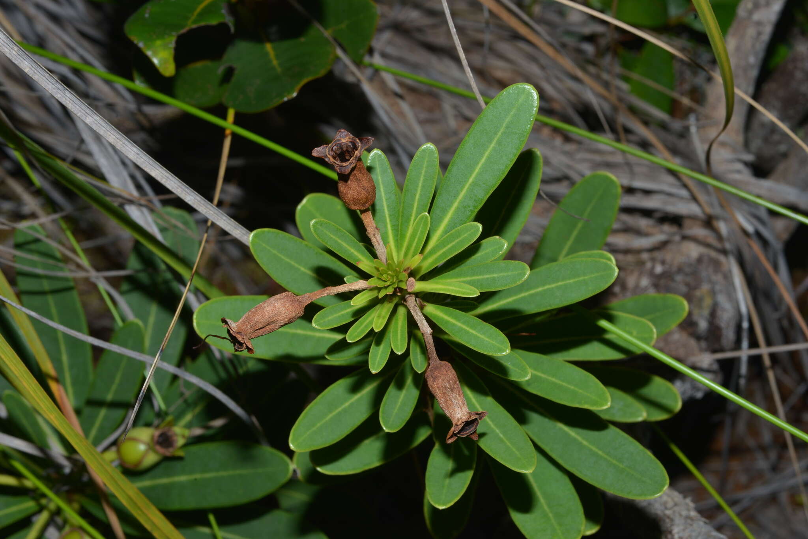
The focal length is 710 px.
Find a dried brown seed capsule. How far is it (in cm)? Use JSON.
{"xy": [452, 400], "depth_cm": 9.4}
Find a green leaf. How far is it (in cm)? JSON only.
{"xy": [57, 310], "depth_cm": 14.9}
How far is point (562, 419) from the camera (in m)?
0.121
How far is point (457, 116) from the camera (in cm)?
19.7
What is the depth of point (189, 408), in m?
0.150
